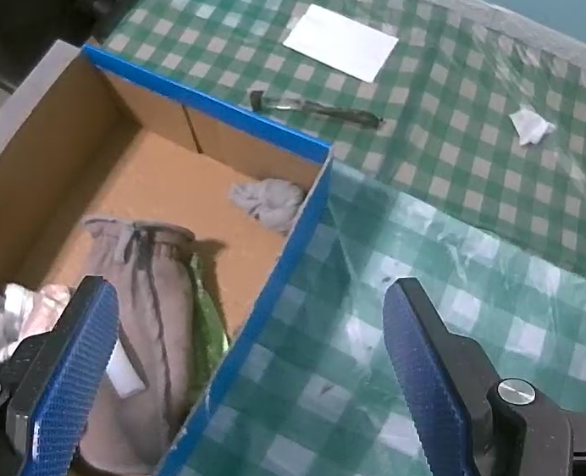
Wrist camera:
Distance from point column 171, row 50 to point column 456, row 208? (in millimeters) 597
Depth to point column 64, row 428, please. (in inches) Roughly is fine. 3
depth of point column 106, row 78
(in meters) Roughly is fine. 0.42
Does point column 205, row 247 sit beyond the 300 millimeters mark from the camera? yes
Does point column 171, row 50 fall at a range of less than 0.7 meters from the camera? no
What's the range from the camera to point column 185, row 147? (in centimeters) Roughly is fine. 47
